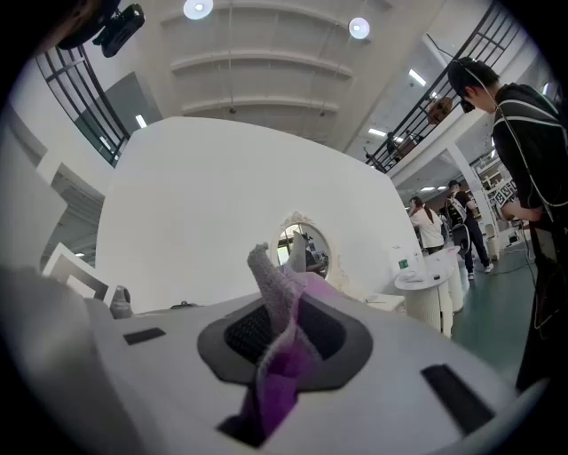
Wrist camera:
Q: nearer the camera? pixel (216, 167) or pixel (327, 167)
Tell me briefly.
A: Pixel (216, 167) is closest.
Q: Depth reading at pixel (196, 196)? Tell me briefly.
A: 1.03 metres or so.
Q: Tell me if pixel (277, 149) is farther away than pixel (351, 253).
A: yes
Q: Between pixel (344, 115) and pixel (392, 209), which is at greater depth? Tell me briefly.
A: Pixel (344, 115).
